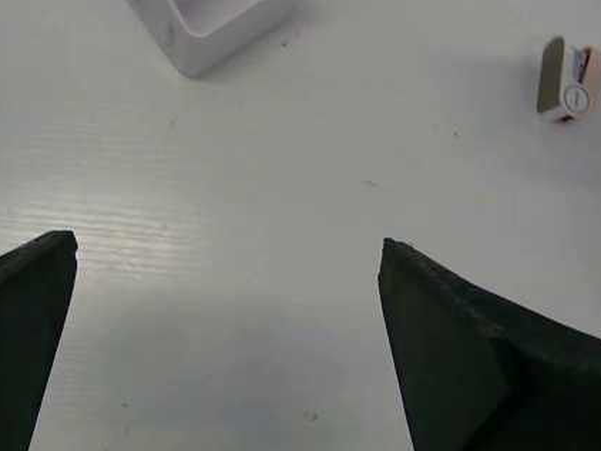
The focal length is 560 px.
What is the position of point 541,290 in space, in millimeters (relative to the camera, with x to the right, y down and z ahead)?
(172, 46, 421)

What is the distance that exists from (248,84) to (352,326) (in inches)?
7.06

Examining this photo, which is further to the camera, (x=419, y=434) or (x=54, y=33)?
(x=54, y=33)

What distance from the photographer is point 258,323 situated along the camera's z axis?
1.209 feet

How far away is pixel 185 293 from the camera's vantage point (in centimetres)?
35.9

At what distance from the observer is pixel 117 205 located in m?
0.35

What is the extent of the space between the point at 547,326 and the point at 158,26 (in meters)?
0.31

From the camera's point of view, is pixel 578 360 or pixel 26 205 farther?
pixel 26 205

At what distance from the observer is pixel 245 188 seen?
375 millimetres

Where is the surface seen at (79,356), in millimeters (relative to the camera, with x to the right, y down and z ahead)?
(-137, 81, 339)

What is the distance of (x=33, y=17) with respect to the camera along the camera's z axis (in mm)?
350

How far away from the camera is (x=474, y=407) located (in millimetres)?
90

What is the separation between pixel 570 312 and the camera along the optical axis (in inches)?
16.73

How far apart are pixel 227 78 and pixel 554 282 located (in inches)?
10.89

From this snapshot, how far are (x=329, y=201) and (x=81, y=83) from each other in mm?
185

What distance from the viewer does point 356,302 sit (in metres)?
0.39

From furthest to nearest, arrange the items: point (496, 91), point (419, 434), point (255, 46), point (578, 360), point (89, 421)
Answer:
point (496, 91)
point (255, 46)
point (89, 421)
point (419, 434)
point (578, 360)

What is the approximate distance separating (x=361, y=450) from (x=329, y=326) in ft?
0.27

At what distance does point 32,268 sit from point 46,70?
0.919 ft

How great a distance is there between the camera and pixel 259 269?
0.37 m

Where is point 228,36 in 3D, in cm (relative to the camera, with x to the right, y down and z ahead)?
(-4.4, -11.7, 33.6)

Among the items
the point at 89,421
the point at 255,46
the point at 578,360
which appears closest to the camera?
the point at 578,360

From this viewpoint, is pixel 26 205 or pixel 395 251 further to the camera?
pixel 26 205
